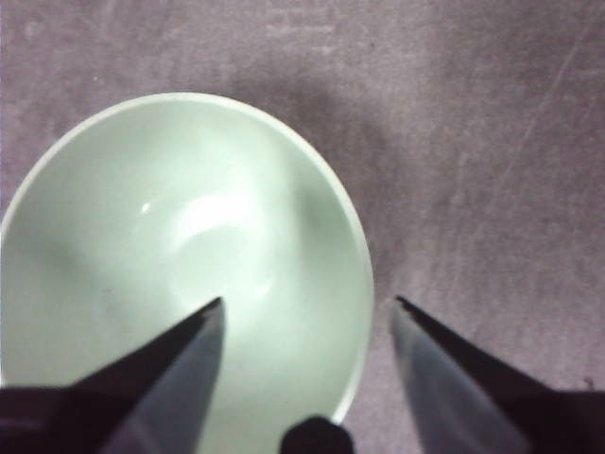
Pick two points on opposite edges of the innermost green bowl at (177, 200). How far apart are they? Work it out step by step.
Actual span ≈ 12.9 cm
Edge pixels: (11, 203), (369, 329)
Span in the image = √((369 - 11)² + (329 - 203)²) = 380 px
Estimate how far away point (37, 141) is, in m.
0.220
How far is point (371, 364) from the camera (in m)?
0.182
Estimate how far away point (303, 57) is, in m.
0.198
